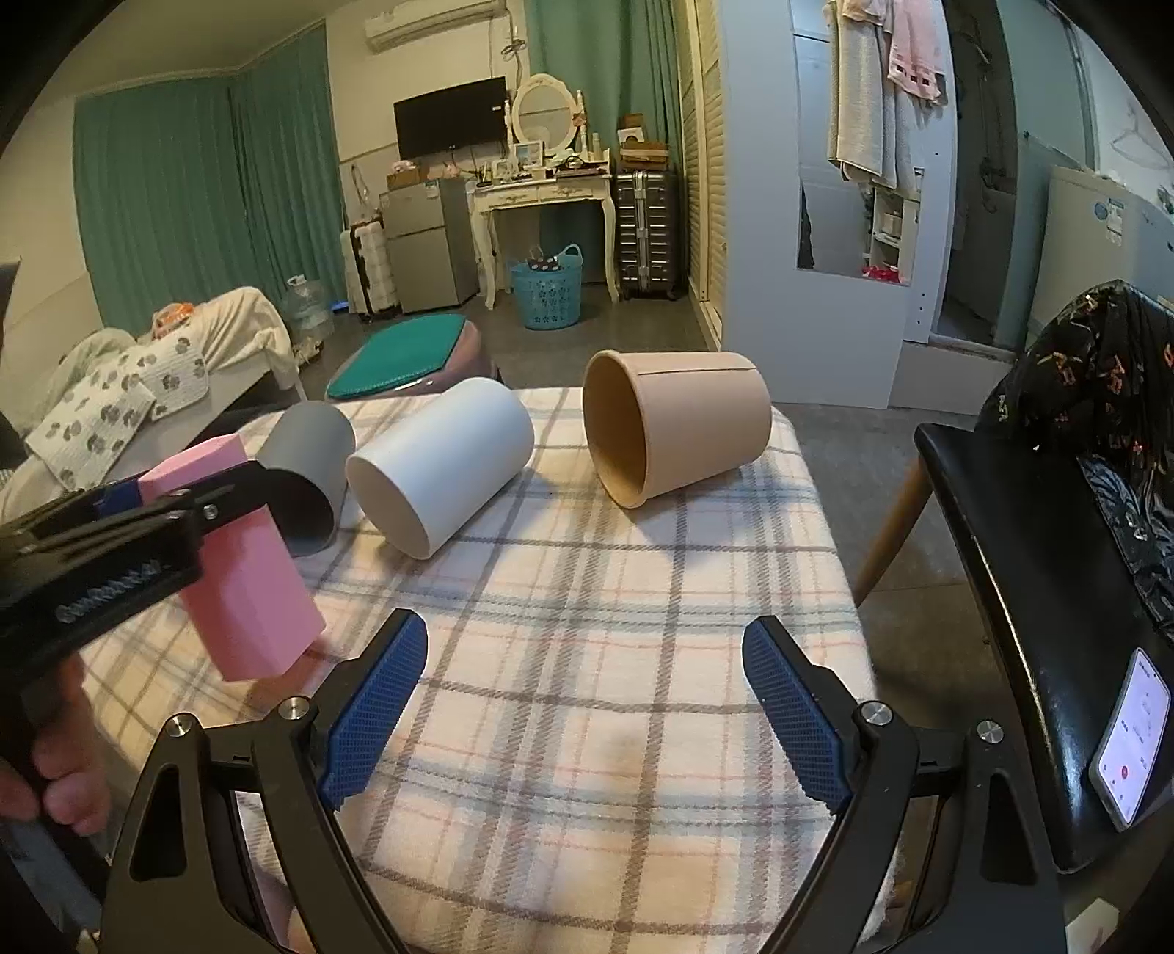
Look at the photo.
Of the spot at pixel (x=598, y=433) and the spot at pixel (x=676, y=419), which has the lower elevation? The spot at pixel (x=598, y=433)
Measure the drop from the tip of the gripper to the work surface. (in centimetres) 6.8 cm
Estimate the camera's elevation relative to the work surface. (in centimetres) 17.9 cm
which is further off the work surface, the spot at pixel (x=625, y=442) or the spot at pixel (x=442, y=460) The spot at pixel (x=442, y=460)
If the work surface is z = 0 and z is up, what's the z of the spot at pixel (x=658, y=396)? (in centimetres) 7.5 cm
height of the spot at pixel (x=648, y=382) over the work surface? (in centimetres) 8.1 cm
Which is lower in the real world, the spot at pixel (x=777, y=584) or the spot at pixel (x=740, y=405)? The spot at pixel (x=777, y=584)
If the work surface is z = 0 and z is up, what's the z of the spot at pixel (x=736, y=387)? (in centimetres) 6.7 cm
